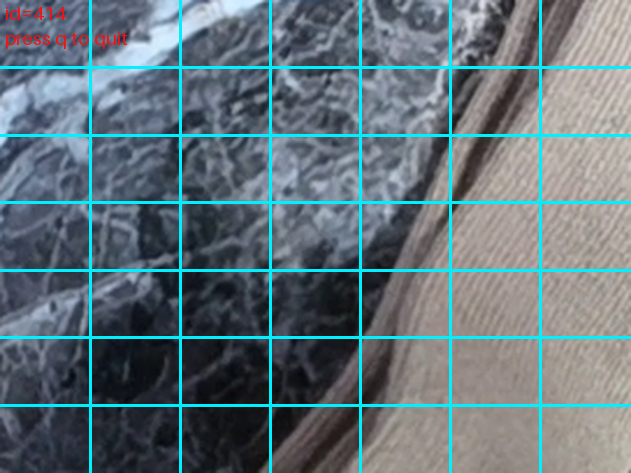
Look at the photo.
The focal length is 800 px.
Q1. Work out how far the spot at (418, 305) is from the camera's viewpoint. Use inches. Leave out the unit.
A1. 3.8

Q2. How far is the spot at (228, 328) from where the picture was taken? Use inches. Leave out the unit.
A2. 4.1

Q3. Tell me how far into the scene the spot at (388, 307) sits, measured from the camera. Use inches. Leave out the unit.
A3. 4.1

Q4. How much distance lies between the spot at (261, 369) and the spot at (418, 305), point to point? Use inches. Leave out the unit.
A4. 0.9

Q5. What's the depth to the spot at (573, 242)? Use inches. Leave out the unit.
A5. 4.0

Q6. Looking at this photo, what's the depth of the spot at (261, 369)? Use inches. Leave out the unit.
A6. 4.1

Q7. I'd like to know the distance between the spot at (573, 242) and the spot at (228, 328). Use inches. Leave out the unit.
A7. 1.8

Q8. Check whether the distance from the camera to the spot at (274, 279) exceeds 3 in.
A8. Yes.

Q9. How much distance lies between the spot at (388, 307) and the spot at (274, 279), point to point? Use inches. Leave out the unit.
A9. 0.6

